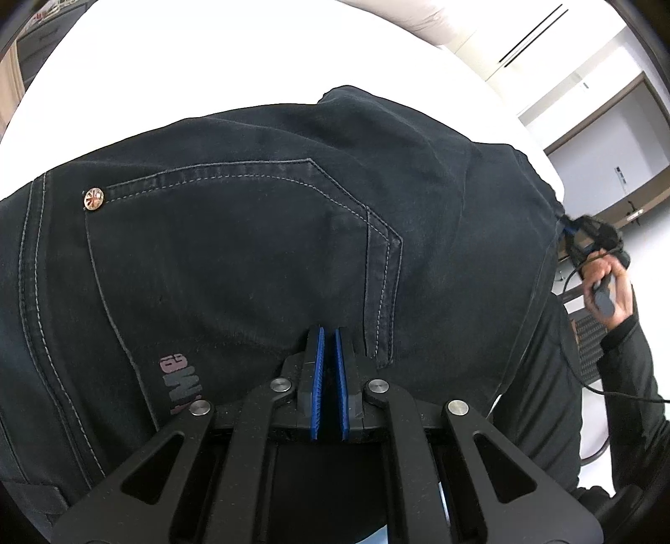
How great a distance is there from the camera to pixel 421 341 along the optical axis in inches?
5.25

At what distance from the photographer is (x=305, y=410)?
6.7 centimetres

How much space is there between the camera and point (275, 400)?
67 millimetres
